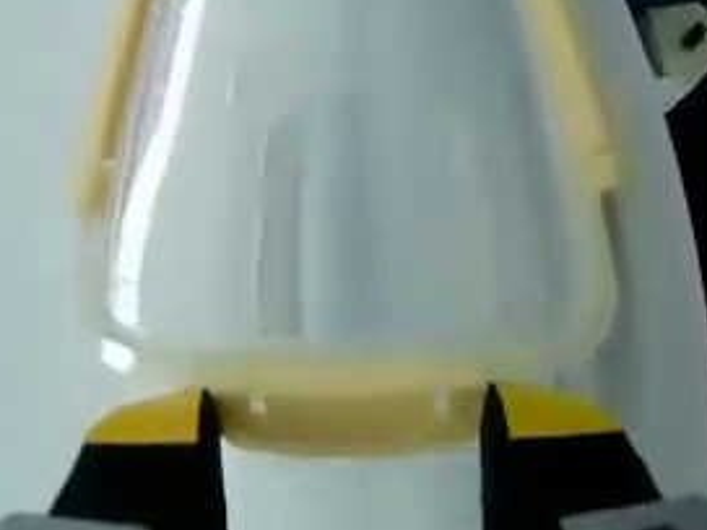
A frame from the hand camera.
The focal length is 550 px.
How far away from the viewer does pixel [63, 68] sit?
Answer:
Approximately 33.9 centimeters.
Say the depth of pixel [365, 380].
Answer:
11.8 centimeters, roughly.
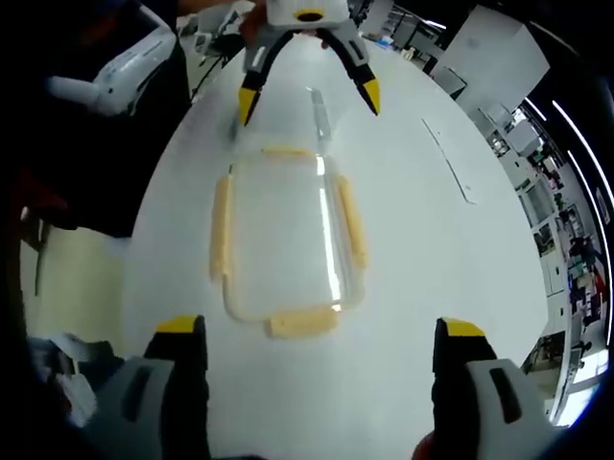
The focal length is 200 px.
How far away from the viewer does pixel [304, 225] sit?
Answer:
Approximately 22.1 centimeters.
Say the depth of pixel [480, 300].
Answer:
25.1 centimeters, roughly.
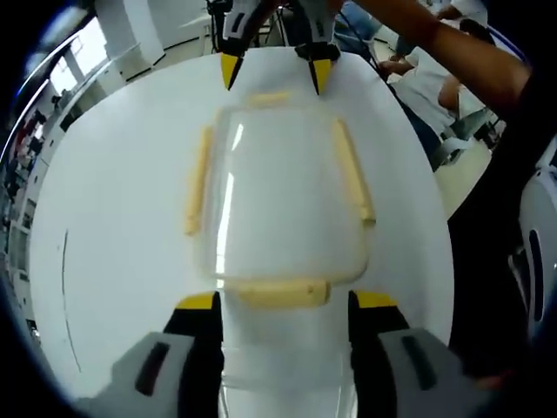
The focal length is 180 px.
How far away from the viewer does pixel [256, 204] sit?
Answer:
Approximately 15.2 centimeters.
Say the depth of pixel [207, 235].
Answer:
14.2 centimeters, roughly.
